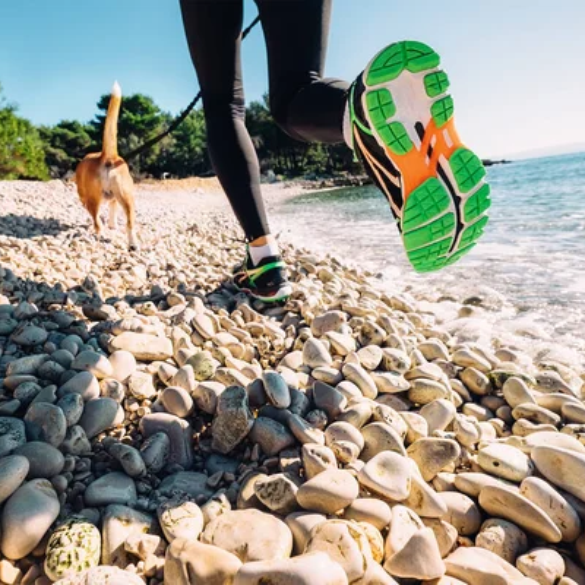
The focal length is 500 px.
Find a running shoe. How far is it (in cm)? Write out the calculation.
Location: (419, 155)
Opposite edges: (383, 50), (454, 261)
Apparent size = sqrt((454 - 383)**2 + (261 - 50)**2) = 223 px
Physical size ~ 26.0 cm
Depth = focal length * physical size / apparent size = 500 * 26.0 / 223 = 58.3 cm
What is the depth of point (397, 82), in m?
0.574
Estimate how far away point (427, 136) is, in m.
0.582
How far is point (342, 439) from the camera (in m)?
0.551
